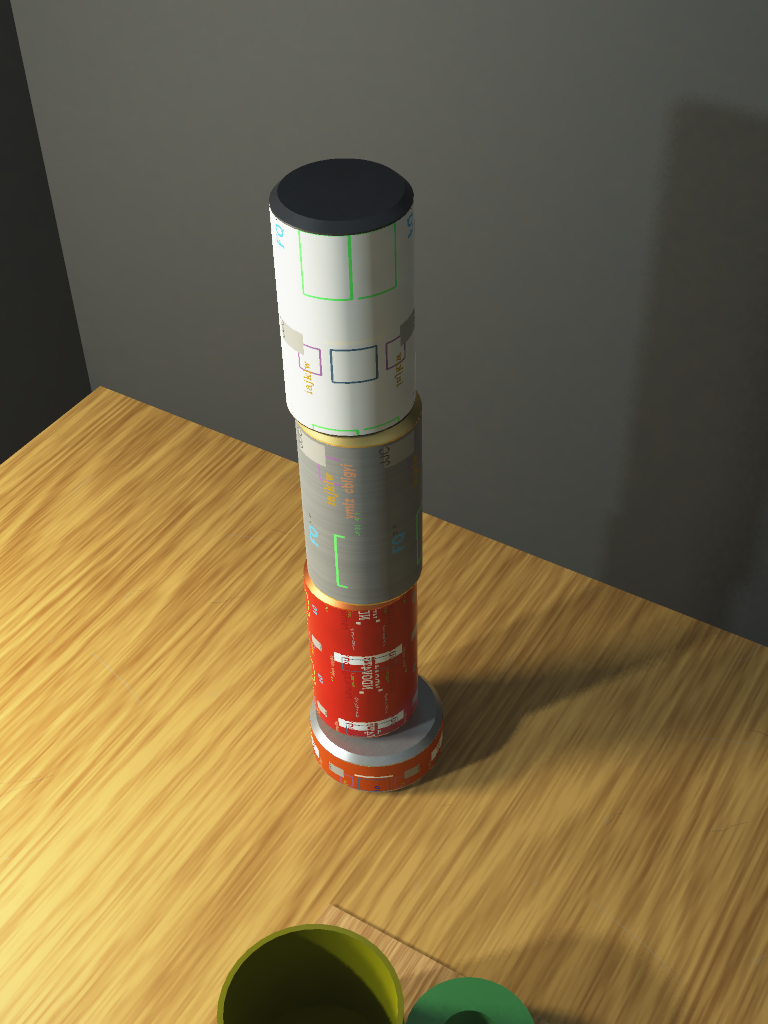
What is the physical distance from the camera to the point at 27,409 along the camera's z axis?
5.824 ft

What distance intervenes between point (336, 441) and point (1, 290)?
3.638ft

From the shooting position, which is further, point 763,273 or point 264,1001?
point 763,273

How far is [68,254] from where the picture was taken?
1.090 metres

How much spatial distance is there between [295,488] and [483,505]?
159 millimetres

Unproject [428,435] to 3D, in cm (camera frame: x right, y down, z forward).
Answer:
(3.3, -5.6, 98.9)

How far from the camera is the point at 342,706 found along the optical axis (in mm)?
816

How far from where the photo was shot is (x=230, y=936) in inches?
30.54

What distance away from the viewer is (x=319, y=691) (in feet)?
2.706

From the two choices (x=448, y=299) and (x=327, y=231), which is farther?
(x=448, y=299)

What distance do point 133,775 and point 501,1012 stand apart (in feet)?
0.935

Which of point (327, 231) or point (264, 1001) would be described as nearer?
point (327, 231)

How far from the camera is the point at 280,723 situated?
2.924ft

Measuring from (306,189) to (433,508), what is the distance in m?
0.455

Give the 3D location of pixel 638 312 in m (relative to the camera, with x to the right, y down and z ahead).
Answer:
(0.156, -0.122, 0.824)

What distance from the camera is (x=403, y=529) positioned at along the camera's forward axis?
720 millimetres

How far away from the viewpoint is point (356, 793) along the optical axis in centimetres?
84.8
